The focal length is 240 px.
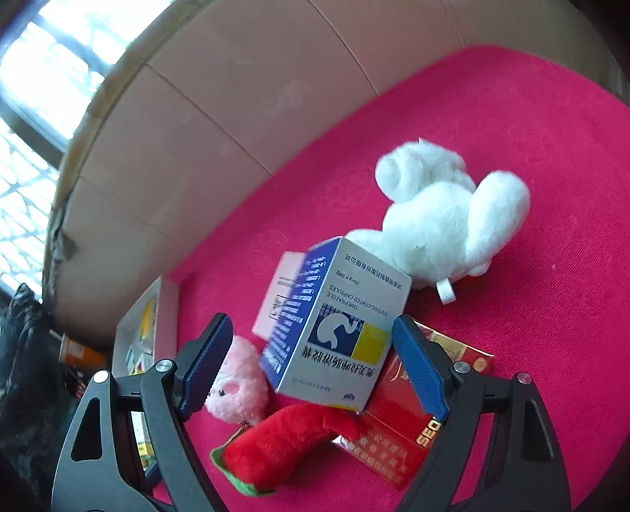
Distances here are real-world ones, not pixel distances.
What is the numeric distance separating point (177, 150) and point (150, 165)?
0.151 ft

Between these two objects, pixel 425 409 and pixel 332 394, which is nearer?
pixel 425 409

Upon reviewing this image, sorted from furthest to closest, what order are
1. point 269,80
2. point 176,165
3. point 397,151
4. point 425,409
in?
1. point 176,165
2. point 269,80
3. point 397,151
4. point 425,409

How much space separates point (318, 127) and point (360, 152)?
90 millimetres

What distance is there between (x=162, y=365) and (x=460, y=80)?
0.40 m

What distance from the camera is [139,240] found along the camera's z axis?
13.24 inches

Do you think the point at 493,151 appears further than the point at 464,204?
Yes

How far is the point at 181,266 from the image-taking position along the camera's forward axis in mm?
401

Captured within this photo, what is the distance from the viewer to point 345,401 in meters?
0.11

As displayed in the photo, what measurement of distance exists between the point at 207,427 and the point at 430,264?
273 mm

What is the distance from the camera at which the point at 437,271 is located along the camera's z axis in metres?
0.12

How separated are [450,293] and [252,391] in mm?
148

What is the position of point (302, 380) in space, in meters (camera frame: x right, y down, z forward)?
(-0.004, 0.057, 0.104)

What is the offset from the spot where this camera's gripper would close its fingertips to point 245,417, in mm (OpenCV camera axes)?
(-51, 84, 20)

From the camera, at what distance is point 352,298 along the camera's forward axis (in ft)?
0.38

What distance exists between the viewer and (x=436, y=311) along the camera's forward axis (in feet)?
0.45

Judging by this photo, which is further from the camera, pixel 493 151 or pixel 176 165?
pixel 176 165

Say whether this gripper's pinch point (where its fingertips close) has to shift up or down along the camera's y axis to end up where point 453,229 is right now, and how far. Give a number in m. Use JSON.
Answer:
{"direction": "up", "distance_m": 0.052}

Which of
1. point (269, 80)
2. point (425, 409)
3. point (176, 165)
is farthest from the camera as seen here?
point (176, 165)

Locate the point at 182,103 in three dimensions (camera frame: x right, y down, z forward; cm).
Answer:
(-16.1, -19.2, 22.5)

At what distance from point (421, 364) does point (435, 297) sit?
7.5 cm

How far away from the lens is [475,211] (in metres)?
0.11

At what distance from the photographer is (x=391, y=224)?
139 mm

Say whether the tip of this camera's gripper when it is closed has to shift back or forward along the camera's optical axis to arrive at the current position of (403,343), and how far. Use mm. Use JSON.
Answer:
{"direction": "back", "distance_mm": 27}

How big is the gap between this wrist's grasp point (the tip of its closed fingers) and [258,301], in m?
0.13

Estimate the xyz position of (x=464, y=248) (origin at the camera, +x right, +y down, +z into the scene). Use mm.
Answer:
(84, -5, 115)

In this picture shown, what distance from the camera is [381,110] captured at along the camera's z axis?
272 mm
